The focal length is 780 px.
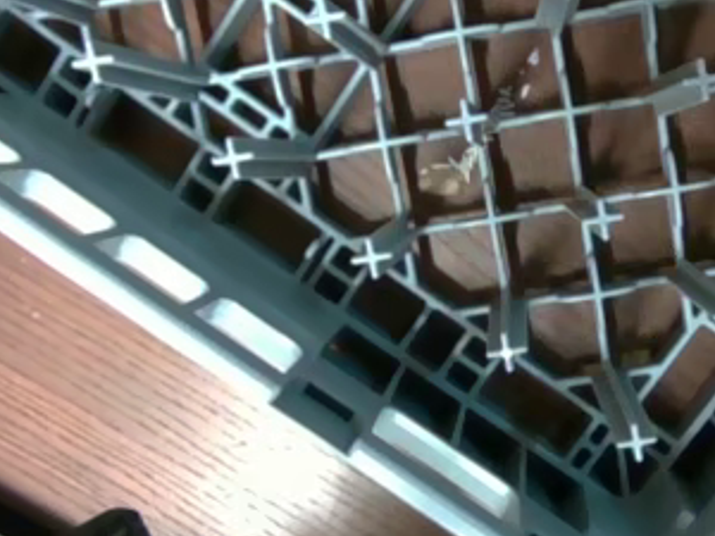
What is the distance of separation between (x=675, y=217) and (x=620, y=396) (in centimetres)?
8.0

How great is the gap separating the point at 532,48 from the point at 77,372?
25.2 centimetres

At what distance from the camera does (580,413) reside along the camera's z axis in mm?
328

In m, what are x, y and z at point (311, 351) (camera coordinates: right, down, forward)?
(-0.015, 0.031, 0.292)

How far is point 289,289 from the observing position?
0.328m

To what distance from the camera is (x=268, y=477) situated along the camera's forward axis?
37.5 cm

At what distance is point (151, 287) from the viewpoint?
27.4 cm

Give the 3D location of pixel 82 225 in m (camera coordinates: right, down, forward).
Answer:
(-0.091, -0.014, 0.285)

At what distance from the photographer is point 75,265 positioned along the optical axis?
26.5 centimetres

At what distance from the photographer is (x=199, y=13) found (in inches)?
13.28

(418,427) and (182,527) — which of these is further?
(182,527)

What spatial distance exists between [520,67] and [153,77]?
14.5 cm

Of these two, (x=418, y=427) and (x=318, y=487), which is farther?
(x=318, y=487)

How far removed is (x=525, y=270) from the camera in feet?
1.083

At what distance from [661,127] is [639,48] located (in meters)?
0.034

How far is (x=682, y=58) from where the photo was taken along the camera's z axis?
0.303 meters

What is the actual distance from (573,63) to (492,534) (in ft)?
0.624

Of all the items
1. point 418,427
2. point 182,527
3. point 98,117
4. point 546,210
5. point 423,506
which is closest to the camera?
point 423,506

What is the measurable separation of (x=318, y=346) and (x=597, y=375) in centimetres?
11.7

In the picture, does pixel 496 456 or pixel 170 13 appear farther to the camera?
pixel 170 13

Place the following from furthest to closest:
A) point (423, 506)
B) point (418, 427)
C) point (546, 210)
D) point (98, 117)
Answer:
point (98, 117) → point (546, 210) → point (418, 427) → point (423, 506)

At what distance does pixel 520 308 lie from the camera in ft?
1.001

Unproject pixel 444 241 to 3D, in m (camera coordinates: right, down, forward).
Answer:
(0.039, -0.011, 0.336)
